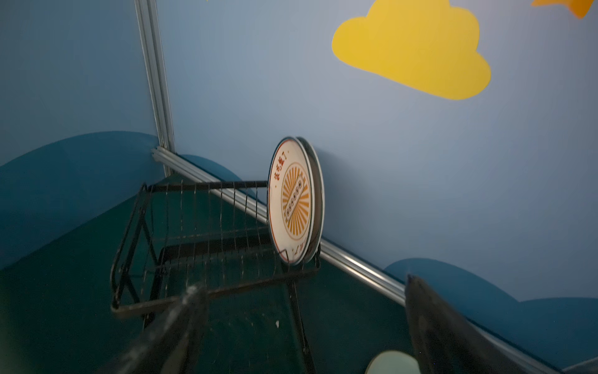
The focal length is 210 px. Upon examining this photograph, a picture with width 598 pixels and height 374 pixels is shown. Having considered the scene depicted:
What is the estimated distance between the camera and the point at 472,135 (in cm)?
35.6

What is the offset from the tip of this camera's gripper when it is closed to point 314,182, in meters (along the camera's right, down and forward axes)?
(0.020, -0.036, 0.198)

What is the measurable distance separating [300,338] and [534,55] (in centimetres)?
59.4

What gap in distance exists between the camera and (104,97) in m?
0.533

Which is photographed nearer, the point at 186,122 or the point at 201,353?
the point at 201,353

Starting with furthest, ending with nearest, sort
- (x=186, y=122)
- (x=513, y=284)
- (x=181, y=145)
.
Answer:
(x=181, y=145), (x=186, y=122), (x=513, y=284)

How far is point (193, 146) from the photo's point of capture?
0.698m

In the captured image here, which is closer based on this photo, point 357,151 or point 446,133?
point 446,133

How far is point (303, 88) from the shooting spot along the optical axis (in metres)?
0.450

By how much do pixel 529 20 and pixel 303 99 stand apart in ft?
1.148

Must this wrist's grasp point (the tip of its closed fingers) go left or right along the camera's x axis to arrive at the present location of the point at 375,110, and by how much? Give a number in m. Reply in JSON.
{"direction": "right", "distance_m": 0.145}

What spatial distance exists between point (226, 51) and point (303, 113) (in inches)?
9.18

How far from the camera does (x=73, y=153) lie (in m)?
0.518

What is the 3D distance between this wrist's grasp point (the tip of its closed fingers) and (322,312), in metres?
0.499

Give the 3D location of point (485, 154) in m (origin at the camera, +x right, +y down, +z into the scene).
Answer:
(0.317, -0.026, 0.360)

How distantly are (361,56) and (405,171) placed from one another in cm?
22.5

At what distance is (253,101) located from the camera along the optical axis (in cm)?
52.0

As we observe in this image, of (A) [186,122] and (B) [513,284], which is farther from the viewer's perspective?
(A) [186,122]

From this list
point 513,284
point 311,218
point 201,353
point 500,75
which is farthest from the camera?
point 513,284

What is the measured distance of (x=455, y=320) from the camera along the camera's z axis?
6.8 cm

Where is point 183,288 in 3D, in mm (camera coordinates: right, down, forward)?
(-269, 252, 480)

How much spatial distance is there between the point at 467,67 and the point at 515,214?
0.268 metres

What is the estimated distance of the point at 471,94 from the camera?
1.093 feet

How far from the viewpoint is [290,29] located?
1.347ft

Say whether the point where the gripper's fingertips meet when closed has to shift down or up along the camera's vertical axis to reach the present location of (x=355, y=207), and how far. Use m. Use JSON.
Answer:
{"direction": "down", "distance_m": 0.033}

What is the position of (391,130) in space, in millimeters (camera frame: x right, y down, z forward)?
(175, -75, 407)

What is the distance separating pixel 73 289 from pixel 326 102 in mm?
650
